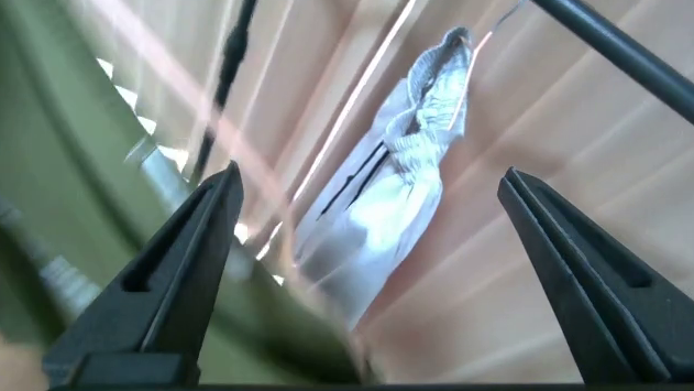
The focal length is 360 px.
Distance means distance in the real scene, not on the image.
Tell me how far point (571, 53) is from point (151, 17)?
0.921 meters

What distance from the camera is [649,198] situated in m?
0.514

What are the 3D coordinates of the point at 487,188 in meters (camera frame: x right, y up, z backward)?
(0.254, 0.012, -0.642)

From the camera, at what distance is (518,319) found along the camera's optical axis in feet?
2.490

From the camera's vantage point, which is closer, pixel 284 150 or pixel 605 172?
pixel 605 172

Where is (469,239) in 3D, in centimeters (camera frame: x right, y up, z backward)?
(24.7, -9.0, -72.2)

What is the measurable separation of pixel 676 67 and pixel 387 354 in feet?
3.157

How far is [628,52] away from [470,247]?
1.645 feet

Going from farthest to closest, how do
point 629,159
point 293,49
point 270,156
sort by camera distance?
point 270,156 → point 293,49 → point 629,159

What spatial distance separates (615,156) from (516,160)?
13.4 cm

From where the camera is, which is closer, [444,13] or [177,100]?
[444,13]

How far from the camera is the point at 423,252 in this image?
808mm

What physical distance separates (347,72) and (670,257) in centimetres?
61.2

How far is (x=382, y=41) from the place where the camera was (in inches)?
24.16

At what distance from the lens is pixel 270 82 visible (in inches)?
30.49

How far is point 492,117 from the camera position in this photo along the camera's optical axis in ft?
1.887

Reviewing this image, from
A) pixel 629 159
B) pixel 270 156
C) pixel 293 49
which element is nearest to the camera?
pixel 629 159

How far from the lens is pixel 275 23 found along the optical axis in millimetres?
693

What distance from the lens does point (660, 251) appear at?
1.776ft

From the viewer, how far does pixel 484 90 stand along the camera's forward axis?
0.561 meters

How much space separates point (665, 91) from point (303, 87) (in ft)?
1.936

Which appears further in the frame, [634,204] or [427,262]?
[427,262]

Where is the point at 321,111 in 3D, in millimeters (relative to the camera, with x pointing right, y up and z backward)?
(-54, 179, -767)
